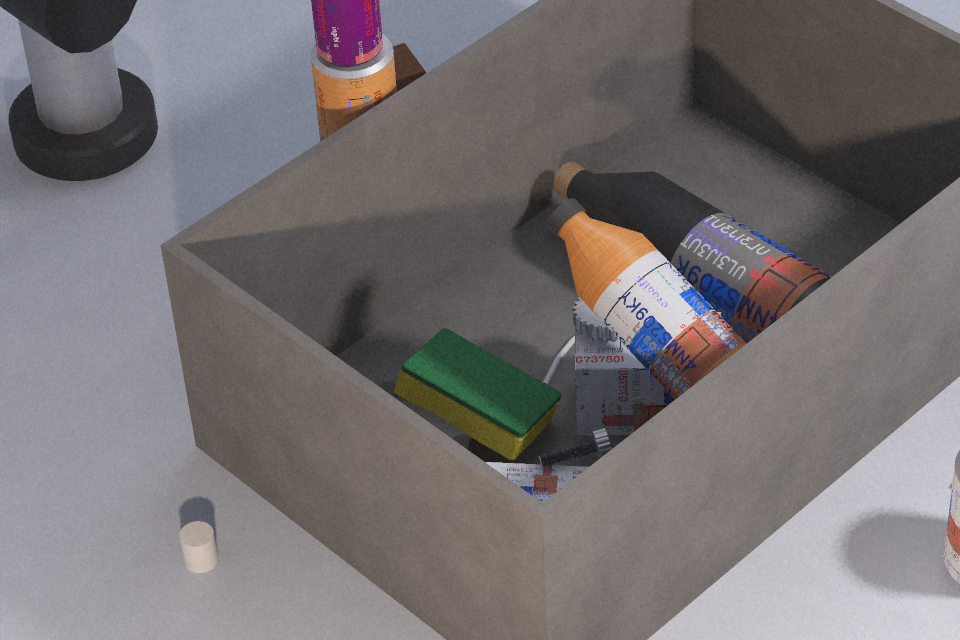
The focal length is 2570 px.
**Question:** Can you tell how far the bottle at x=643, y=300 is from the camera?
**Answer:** Looks like 6.3 feet.

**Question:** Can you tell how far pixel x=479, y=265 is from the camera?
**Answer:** Looks like 7.3 feet.

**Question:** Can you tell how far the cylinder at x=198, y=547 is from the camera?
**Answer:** Looks like 6.4 feet.

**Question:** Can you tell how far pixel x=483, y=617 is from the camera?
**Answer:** Looks like 6.1 feet.

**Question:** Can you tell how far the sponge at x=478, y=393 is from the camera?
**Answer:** Looks like 6.6 feet.

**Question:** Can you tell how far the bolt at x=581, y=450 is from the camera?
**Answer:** Looks like 6.4 feet.

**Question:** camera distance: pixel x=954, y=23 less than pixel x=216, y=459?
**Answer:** No.

